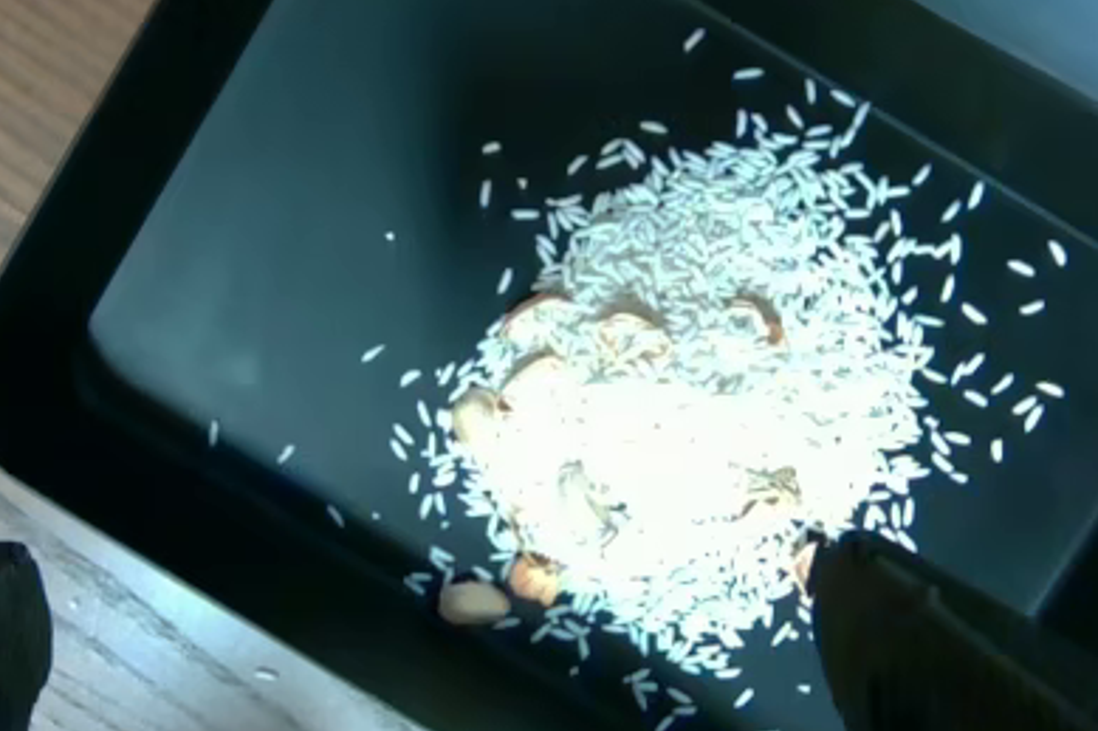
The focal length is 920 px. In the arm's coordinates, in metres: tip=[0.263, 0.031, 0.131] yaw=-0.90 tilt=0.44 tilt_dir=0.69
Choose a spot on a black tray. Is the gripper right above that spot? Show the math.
Black tray: pixel (467, 21)
Where the gripper would land: (423, 384)
Gap right in the picture: about 0.009 m
Gap up in the picture: about 0.092 m
Picture right, in the arm's axes = (cos(yaw), sin(yaw)) = (cos(-0.90), sin(-0.90)) = (0.622, -0.783)
Picture up, in the arm's axes = (-sin(yaw), cos(yaw)) = (0.783, 0.622)
Move = gap right * picture right + gap up * picture up = 0.009 * (0.622, -0.783) + 0.092 * (0.783, 0.622) = (0.078, 0.050) m
New position = tip + move = (0.263, 0.031) + (0.078, 0.050) = (0.341, 0.081) m
Length of the move = sqrt(0.078^2 + 0.050^2) = 0.093 m
Lined up (within 0.02 m)? 0.093 >= 0.02, so no
